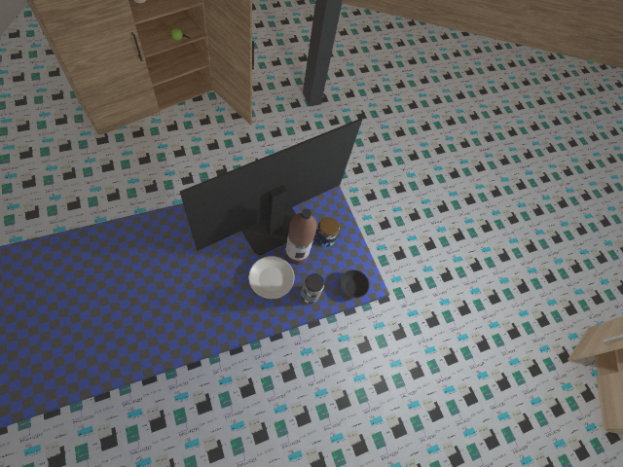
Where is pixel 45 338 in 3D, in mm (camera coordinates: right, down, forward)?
(-841, 330, 1283)

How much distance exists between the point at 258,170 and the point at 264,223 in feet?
1.344

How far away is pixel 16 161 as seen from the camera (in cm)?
236.4

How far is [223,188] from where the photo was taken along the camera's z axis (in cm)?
114.8

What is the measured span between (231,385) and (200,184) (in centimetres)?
124.8

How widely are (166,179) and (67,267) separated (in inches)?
44.72

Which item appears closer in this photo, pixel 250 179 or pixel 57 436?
pixel 250 179

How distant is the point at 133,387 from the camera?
6.271 ft

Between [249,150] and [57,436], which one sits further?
[249,150]

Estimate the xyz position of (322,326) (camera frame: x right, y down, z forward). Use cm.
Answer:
(5.9, 49.4, 215.9)

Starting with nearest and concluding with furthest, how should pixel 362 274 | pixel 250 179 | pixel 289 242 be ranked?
pixel 250 179 → pixel 289 242 → pixel 362 274

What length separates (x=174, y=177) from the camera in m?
2.453

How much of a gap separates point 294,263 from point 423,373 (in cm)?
108.8

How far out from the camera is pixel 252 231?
1534mm

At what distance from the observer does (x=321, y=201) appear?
1644 millimetres

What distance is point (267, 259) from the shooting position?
4.852 ft

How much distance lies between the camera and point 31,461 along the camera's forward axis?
1733 millimetres

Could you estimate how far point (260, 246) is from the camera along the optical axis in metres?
1.509

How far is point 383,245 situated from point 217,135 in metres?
1.272

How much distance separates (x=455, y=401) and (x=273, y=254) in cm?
129.8

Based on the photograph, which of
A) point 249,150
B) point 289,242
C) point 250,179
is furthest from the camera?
point 249,150

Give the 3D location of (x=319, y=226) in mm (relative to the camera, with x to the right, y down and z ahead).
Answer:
(30, -26, 1473)

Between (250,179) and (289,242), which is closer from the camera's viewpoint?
(250,179)
